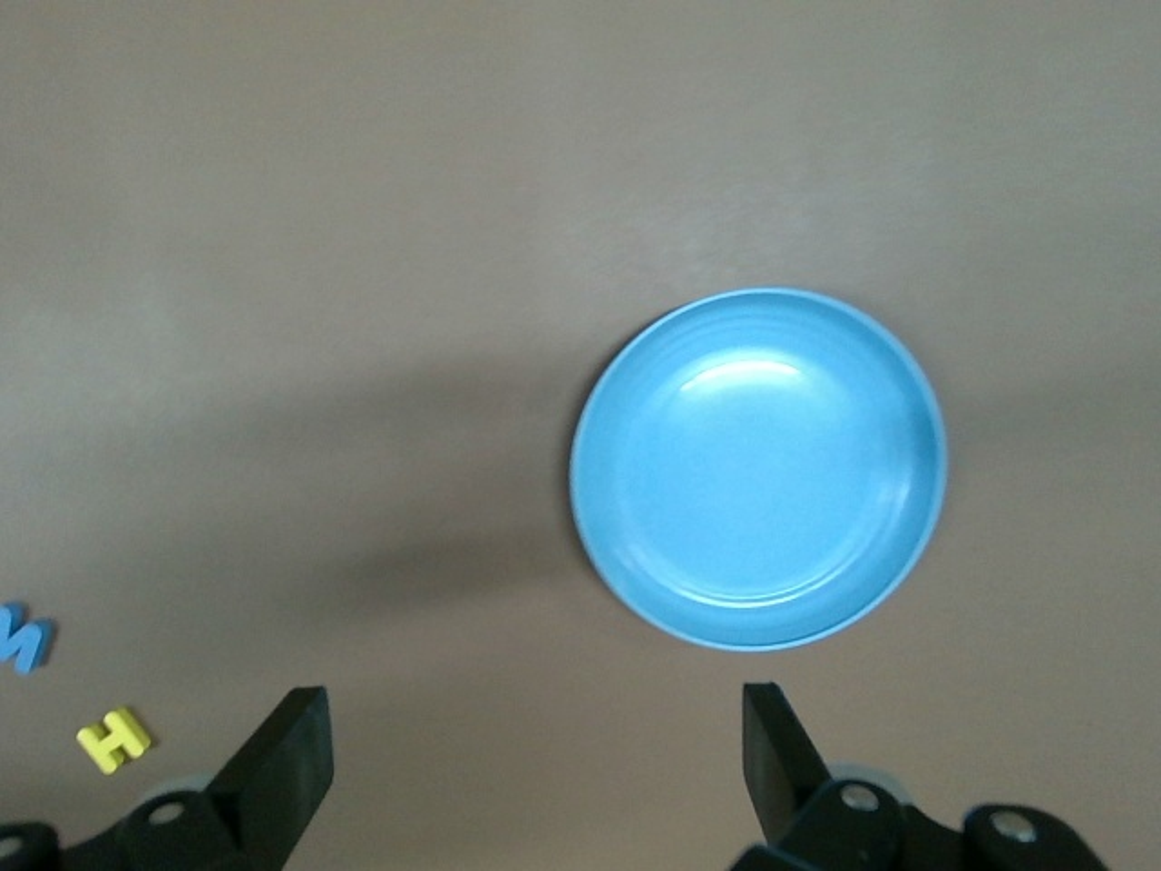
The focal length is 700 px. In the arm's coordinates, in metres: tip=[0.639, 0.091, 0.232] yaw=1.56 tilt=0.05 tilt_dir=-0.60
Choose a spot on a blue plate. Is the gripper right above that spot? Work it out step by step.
Blue plate: pixel (759, 470)
Spot straight below the gripper: (571, 488)
Gap right in the picture ~ 0.104 m
Gap up in the picture ~ 0.003 m
Picture right, in the arm's axes = (cos(yaw), sin(yaw)) = (cos(1.56), sin(1.56)) = (0.011, 1.000)
Picture up, in the arm's axes = (-sin(yaw), cos(yaw)) = (-1.000, 0.011)
Move = gap right * picture right + gap up * picture up = 0.104 * (0.011, 1.000) + 0.003 * (-1.000, 0.011) = (-0.002, 0.104) m
New position = tip + move = (0.639, 0.091) + (-0.002, 0.104) = (0.637, 0.195) m
Length of the move = sqrt((-0.002)**2 + 0.104**2) = 0.104 m
Lined up (within 0.02 m)? 0.104 >= 0.02, so no
